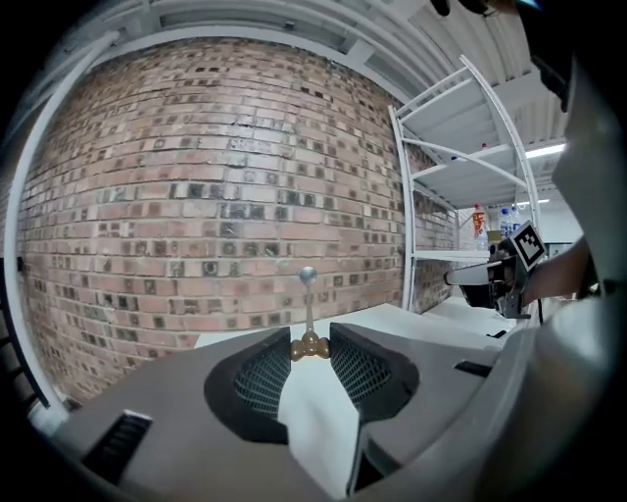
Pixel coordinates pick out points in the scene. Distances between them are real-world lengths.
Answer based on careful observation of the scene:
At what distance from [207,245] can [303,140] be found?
1.736 ft

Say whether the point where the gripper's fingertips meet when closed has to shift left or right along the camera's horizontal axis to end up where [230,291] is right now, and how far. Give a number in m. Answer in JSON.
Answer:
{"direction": "left", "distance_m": 0.272}

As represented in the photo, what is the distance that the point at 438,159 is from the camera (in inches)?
38.07

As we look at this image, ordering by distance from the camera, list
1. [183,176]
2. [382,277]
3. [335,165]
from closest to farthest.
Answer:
[183,176], [335,165], [382,277]

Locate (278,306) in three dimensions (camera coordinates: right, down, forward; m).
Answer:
(-0.122, 0.199, 0.485)

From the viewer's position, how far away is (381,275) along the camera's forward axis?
684mm

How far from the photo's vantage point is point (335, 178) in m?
0.578

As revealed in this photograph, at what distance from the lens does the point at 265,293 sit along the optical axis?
0.467m

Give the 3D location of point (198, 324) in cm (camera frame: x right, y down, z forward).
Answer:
(-37.3, 24.3, 37.5)

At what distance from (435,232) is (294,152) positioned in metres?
1.113

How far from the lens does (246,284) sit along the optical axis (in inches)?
17.46

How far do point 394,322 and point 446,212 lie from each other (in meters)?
1.197

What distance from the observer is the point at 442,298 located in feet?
3.388

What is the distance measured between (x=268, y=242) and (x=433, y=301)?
4.191 feet

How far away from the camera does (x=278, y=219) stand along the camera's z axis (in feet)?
1.599

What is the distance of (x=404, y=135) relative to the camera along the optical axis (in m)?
0.755

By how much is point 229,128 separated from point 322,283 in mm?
681

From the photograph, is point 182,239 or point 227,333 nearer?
point 182,239

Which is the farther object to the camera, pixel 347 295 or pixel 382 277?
pixel 382 277

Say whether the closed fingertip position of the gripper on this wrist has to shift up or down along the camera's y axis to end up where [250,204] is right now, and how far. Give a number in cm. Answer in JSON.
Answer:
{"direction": "up", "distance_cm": 19.9}

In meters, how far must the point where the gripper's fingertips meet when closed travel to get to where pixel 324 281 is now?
0.454

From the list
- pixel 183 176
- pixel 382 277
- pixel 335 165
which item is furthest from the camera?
pixel 382 277

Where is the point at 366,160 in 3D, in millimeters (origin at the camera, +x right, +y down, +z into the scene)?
(263, -443, 652)

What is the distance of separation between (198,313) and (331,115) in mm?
991

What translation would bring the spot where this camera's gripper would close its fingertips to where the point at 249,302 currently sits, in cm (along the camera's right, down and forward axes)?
(-22.0, 12.2, 33.6)

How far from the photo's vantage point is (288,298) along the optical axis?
1.638 feet

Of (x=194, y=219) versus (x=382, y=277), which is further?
(x=382, y=277)
